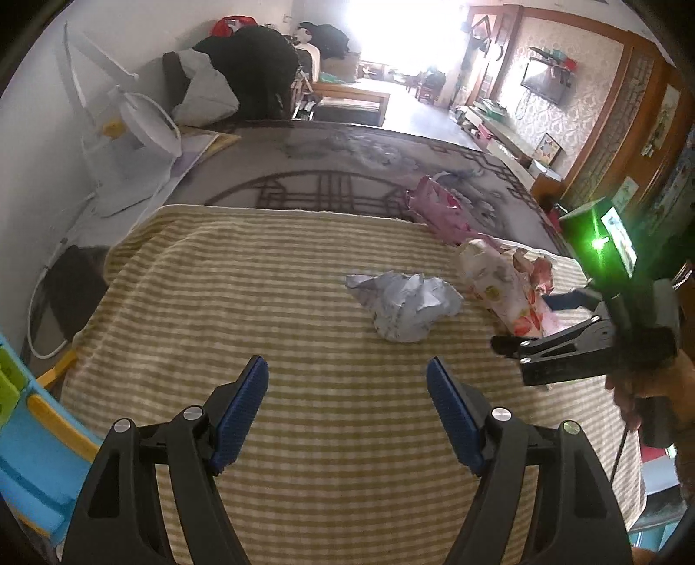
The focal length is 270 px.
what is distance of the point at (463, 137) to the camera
111.7 inches from the camera.
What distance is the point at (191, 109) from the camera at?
Approximately 15.3 inches.
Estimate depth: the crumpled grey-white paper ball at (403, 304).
7.9 inches.
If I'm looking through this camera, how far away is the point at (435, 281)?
Approximately 8.4 inches.
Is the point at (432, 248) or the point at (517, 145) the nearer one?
It's the point at (432, 248).
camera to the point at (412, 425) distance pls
Roughly 7.4 inches from the viewpoint.
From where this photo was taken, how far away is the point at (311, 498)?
Its depth is about 5.8 inches.
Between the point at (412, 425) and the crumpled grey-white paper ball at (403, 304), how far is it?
Looks like 3.8 inches.
